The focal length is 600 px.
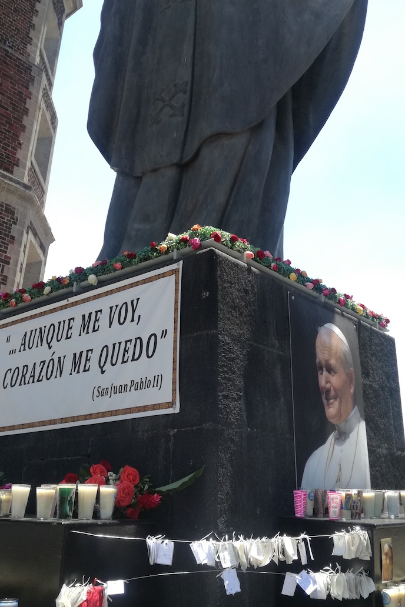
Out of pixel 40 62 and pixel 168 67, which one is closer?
pixel 168 67

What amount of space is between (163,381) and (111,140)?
304cm

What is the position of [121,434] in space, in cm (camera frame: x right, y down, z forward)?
(-53, 86, 392)

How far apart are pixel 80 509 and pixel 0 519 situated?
16.5 inches

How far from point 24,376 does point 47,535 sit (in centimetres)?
220

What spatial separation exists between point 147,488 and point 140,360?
2.84 ft

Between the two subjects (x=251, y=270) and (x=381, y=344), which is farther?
(x=381, y=344)

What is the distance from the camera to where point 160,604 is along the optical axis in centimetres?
329

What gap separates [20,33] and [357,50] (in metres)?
10.9

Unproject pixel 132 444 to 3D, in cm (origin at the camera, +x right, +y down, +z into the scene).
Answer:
(-45, 90, 382)

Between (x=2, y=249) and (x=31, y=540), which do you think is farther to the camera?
(x=2, y=249)

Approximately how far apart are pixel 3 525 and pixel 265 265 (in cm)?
231

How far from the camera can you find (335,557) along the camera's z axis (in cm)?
337

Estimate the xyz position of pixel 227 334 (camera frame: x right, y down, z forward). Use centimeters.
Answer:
(15, 19, 364)

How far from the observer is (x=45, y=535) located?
2.91 m

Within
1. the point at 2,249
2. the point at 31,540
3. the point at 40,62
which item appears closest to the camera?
the point at 31,540

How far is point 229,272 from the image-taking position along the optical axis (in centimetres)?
385

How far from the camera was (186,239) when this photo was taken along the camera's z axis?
158 inches

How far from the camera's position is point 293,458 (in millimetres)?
3873

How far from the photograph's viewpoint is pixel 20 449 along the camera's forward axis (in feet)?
15.4

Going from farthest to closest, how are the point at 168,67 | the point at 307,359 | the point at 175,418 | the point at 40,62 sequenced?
the point at 40,62 > the point at 168,67 > the point at 307,359 > the point at 175,418

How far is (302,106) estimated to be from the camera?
5965 mm

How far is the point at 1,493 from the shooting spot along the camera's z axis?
3.60 m
